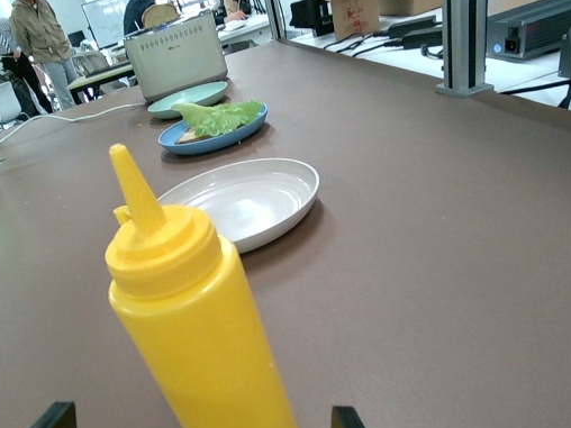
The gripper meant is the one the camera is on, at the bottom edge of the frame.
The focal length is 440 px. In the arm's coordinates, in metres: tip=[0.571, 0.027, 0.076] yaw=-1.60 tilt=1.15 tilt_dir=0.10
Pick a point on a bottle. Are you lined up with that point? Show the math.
Bottle: pixel (201, 357)
Going straight down, the gripper lands at: (208, 415)
Offset right in the image ≈ 0.007 m
Offset up in the image ≈ -0.001 m
Image right, in the arm's axes = (cos(yaw), sin(yaw)) = (cos(-1.60), sin(-1.60)) = (-0.029, -1.000)
Image up, in the arm's axes = (-sin(yaw), cos(yaw)) = (1.000, -0.029)
Move = offset right * image right + offset up * image up = 0.007 * (-0.029, -1.000) + (-0.001) * (1.000, -0.029) = (-0.001, -0.007) m
New position = tip + move = (0.571, 0.027) + (-0.001, -0.007) = (0.570, 0.020) m
Length of the move = sqrt((-0.001)^2 + (-0.007)^2) = 0.007 m
Lined up (within 0.02 m)? 0.007 < 0.02, so yes
